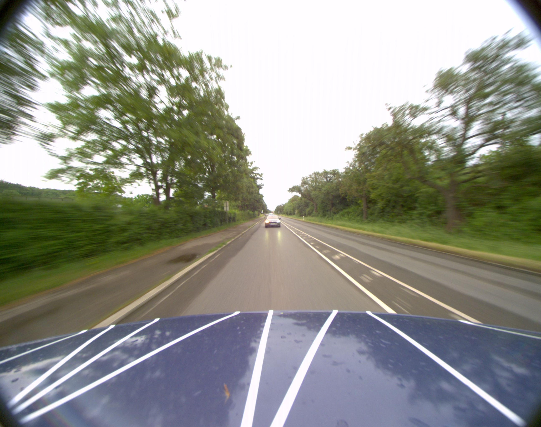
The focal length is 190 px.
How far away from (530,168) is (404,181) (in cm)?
715

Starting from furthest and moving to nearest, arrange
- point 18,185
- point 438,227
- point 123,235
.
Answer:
point 438,227 > point 123,235 > point 18,185

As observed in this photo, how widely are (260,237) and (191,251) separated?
19.2 feet

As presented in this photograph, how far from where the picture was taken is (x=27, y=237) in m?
4.66

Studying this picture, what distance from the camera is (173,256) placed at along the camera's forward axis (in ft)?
24.7

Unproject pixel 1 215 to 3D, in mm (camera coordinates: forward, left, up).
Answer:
(4269, 6070, 9)

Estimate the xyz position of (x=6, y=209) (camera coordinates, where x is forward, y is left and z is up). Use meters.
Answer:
(4.41, 6.16, 0.15)

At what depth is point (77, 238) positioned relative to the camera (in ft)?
18.8

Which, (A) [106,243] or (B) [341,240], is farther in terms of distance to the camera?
(B) [341,240]

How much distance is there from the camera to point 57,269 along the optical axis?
17.6 feet

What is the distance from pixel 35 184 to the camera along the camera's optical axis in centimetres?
911

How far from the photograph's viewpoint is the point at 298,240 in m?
11.6

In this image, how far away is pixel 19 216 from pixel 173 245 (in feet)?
16.7

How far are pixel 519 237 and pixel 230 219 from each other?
25207 millimetres

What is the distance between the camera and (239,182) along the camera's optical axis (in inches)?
809

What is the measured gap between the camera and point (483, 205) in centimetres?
1085

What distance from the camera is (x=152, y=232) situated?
947 cm

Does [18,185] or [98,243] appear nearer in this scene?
[18,185]

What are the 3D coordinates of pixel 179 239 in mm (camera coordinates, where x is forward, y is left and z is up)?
(12092, 5861, -1544)

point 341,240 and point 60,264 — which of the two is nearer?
point 60,264

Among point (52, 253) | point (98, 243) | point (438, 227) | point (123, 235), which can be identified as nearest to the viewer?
point (52, 253)

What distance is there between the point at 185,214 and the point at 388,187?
57.4 ft

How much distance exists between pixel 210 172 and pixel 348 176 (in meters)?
17.0
